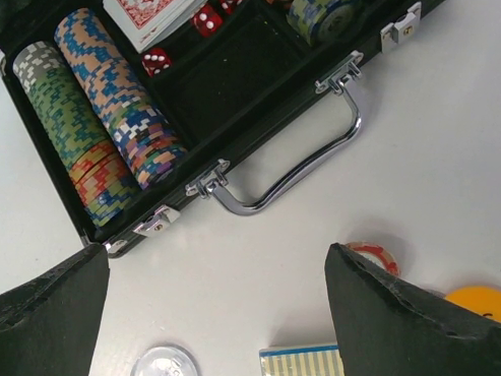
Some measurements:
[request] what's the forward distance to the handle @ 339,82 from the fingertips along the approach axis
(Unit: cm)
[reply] 14.1
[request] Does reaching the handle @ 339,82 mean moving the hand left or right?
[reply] right
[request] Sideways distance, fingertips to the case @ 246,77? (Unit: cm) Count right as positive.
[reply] +1.9
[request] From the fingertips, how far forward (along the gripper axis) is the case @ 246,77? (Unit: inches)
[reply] 7.3
